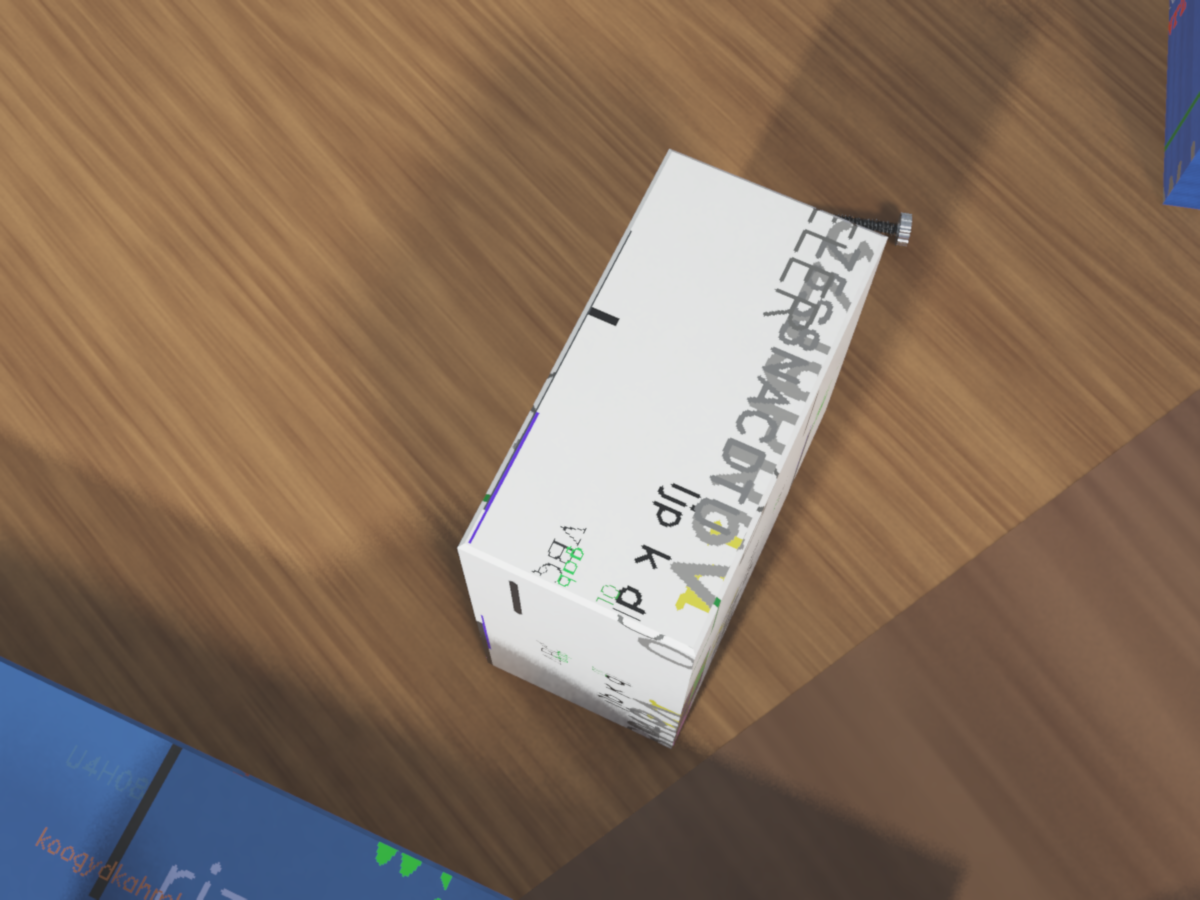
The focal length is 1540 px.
est. distance the box @ x=665, y=444 to the spot at pixel x=1025, y=663: 0.101 metres
sensor-to-box @ x=665, y=444 distance: 0.228 metres
straight-line distance the spot at pixel x=705, y=260 to the spot at pixel x=586, y=409: 0.031 metres
the spot at pixel x=581, y=553 → the spot at pixel x=750, y=541 length: 0.027 metres
more distant of the spot at pixel x=1025, y=663 / the spot at pixel x=130, y=776: the spot at pixel x=1025, y=663
the spot at pixel x=586, y=409 camera distance: 0.230 metres
